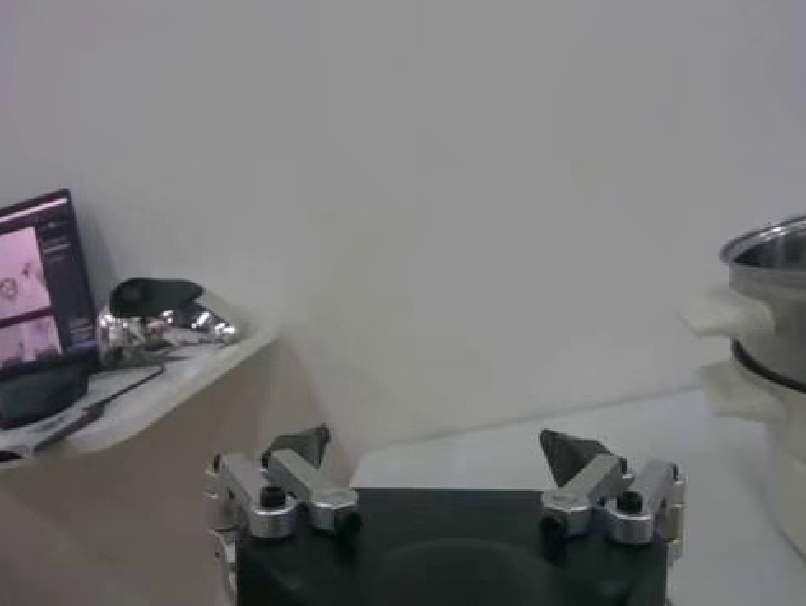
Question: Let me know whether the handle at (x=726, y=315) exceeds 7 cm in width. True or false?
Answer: False.

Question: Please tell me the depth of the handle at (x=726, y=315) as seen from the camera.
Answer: 33.2 cm.

